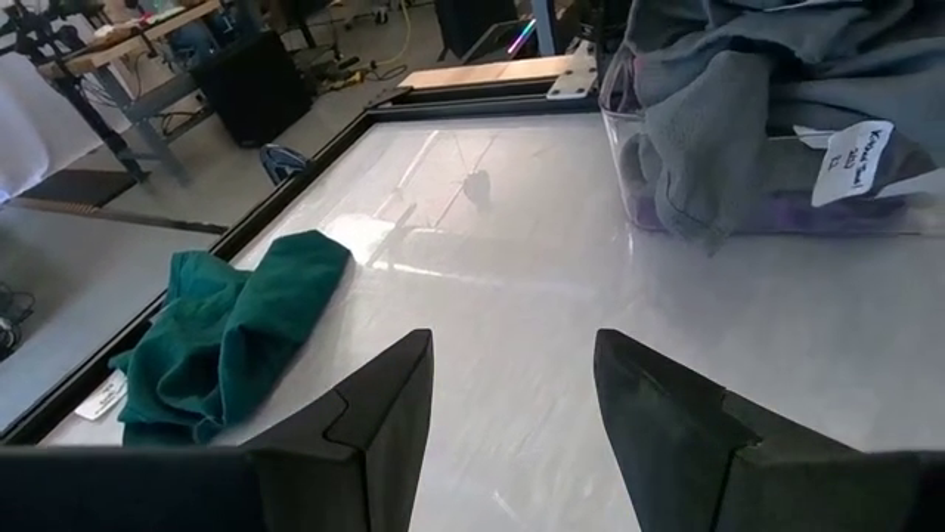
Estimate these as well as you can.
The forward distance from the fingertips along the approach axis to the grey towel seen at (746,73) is 18.8 cm.
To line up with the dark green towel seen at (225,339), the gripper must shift left.
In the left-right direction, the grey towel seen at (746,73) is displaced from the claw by 13.9 cm right.
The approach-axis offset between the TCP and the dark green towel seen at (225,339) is 20.4 cm.
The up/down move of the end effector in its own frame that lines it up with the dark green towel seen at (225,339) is 10.6 cm down.
